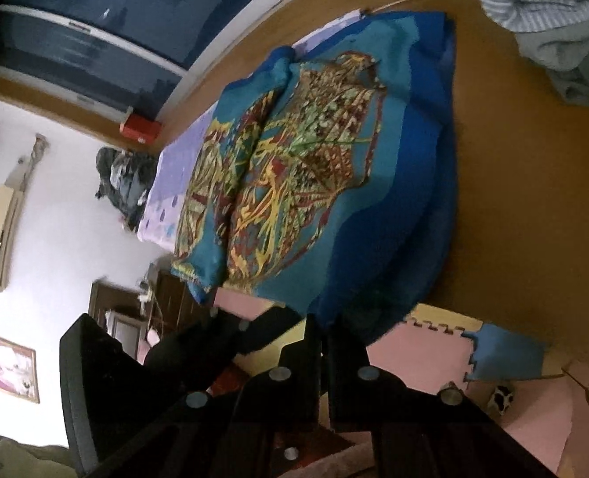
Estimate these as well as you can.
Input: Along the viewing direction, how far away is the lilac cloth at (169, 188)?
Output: roughly 30.1 inches
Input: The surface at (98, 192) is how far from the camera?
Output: roughly 65.0 inches
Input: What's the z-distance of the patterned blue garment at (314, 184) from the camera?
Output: roughly 9.9 inches
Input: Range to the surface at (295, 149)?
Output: roughly 11.4 inches
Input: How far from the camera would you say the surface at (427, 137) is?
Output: roughly 6.8 inches
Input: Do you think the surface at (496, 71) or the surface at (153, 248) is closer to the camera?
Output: the surface at (496, 71)
